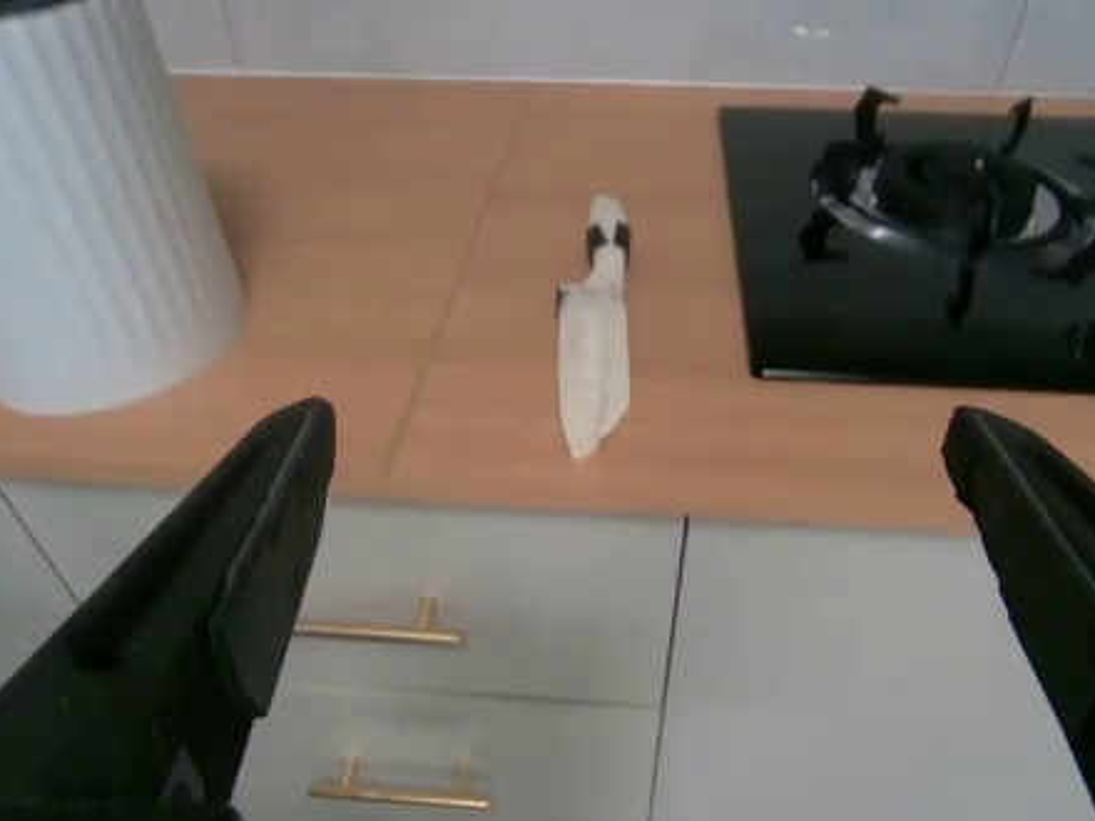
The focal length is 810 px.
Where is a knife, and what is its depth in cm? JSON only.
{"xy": [591, 349], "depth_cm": 47.0}
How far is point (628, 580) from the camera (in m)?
0.466
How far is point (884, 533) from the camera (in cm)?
40.8
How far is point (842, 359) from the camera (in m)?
0.483
